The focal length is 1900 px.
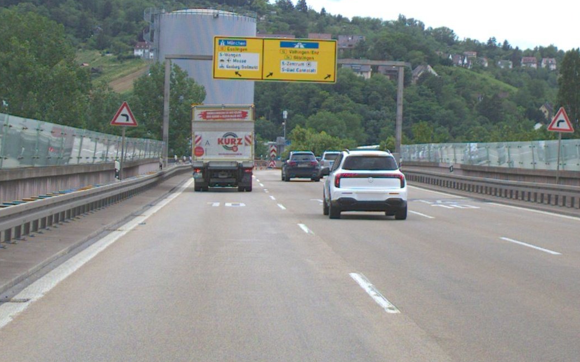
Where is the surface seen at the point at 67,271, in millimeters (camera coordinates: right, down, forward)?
(-2891, 1168, 24646)

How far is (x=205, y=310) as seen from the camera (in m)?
18.9

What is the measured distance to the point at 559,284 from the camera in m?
23.6

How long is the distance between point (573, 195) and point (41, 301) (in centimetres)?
3809

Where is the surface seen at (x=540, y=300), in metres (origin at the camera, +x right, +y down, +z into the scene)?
(2.68, 1.27, 20.42)

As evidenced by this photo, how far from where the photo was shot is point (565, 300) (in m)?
20.5

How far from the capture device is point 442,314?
1867cm

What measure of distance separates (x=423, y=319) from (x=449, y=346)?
264 cm

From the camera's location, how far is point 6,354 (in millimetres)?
14435

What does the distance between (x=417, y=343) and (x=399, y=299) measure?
4597 millimetres

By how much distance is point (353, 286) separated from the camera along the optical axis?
2252 centimetres

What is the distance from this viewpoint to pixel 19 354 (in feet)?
47.4

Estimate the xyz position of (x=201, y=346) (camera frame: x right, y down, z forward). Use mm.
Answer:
(-708, 1323, 15296)

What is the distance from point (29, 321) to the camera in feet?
56.5

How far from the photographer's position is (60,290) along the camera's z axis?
21270 mm
